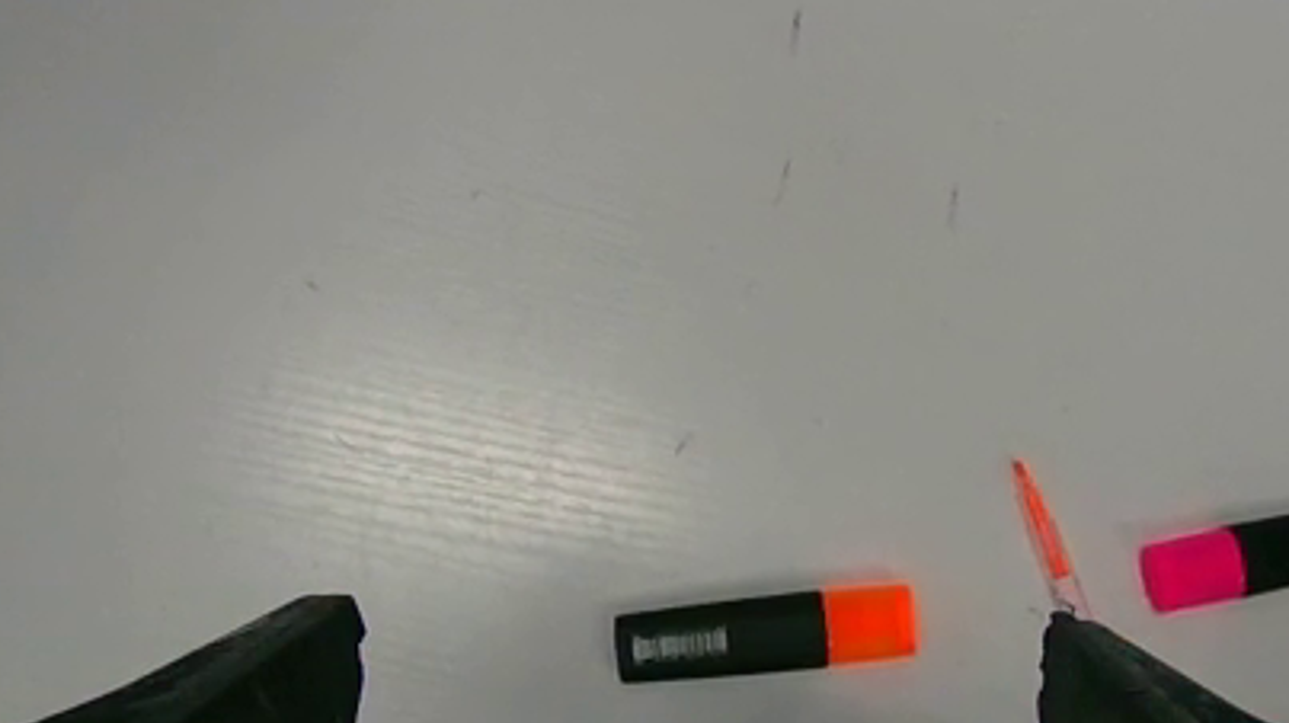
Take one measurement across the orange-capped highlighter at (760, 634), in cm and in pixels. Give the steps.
True span ≈ 10.6 cm
Endpoints: (615, 651), (917, 617)
Span in the image = √((917 - 615)² + (651 - 617)²) = 304 px
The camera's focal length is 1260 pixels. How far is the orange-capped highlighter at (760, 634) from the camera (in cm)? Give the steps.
Depth = focal length × true span / span in the image = 1260 × 10.6 / 304 = 43.9 cm
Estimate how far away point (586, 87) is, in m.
0.449
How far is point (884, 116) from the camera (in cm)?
46.3
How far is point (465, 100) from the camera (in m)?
0.443
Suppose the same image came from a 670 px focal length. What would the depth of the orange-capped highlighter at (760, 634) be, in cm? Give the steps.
Depth = focal length × true span / span in the image = 670 × 10.6 / 304 = 23.4 cm
